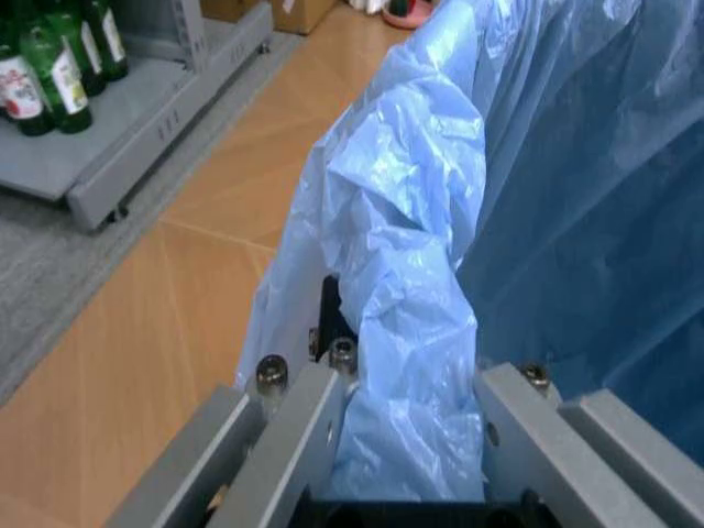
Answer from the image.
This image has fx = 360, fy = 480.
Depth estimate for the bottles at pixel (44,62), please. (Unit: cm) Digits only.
60.6
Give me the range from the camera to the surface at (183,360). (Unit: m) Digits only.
0.514
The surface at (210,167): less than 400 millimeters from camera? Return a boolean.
False
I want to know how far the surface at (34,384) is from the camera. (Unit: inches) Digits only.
19.0
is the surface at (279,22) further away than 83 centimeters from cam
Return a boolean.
True
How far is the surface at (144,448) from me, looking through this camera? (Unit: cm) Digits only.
44.2
